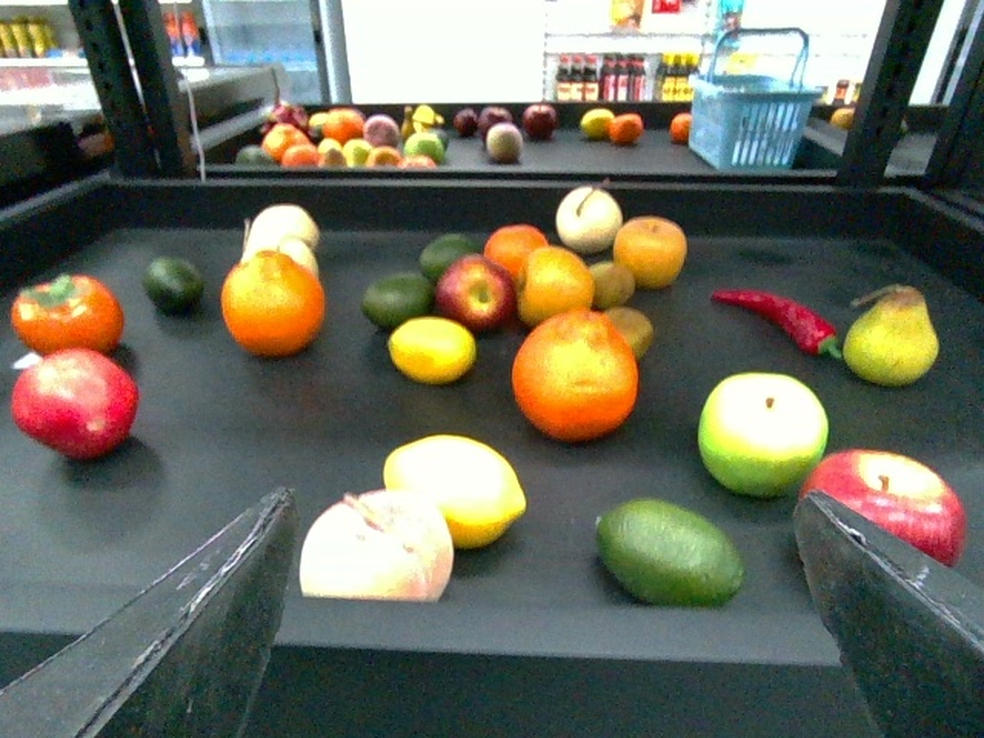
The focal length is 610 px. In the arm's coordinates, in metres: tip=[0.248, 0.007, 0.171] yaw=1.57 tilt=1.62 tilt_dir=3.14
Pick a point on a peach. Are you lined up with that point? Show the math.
Peach: at (378, 549)
Where the gripper would land if lowered vertically: below the image
Error right in the image ≈ -0.069 m
Error up in the image ≈ 0.154 m
Image right, in the arm's axes = (cos(yaw), sin(yaw)) = (cos(1.57), sin(1.57)) = (0.001, 1.000)
Image up, in the arm's axes = (-sin(yaw), cos(yaw)) = (-1.000, 0.001)
Move = error right × image right + error up × image up = -0.069 × (0.001, 1.000) + 0.154 × (-1.000, 0.001) = (-0.154, -0.069) m
New position = tip + move = (0.248, 0.007) + (-0.154, -0.069) = (0.094, -0.062) m
Distance to move = √((-0.154)² + (-0.069)²) = 0.169 m
Lined up (within 0.02 m)? 0.169 ≥ 0.02, so no
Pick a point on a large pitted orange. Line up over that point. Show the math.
Large pitted orange: at (574, 375)
Where the gripper would land if lowered vertically: below the image
Error right in the image ≈ 0.049 m
Error up in the image ≈ 0.328 m
Image right, in the arm's axes = (cos(yaw), sin(yaw)) = (cos(1.57), sin(1.57)) = (0.001, 1.000)
Image up, in the arm's axes = (-sin(yaw), cos(yaw)) = (-1.000, 0.001)
Move = error right × image right + error up × image up = 0.049 × (0.001, 1.000) + 0.328 × (-1.000, 0.001) = (-0.328, 0.049) m
New position = tip + move = (0.248, 0.007) + (-0.328, 0.049) = (-0.080, 0.056) m
Distance to move = √((-0.328)² + 0.049²) = 0.332 m
Lined up already (within 0.02 m)? 0.332 ≥ 0.02, so no
